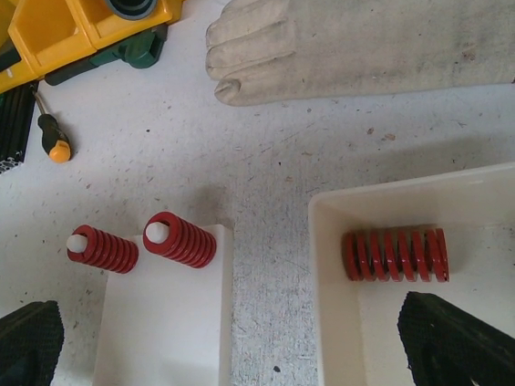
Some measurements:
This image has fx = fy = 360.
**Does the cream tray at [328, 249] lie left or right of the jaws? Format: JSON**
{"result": "right"}

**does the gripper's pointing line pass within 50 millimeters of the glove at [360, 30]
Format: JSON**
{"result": false}

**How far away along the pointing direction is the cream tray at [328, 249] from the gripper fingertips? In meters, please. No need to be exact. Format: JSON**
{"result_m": 0.09}

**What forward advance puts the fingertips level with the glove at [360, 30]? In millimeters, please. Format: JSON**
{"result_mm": 230}

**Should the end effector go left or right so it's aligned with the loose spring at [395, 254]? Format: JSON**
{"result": "right"}

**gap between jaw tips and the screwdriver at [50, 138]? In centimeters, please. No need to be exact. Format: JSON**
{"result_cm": 41}

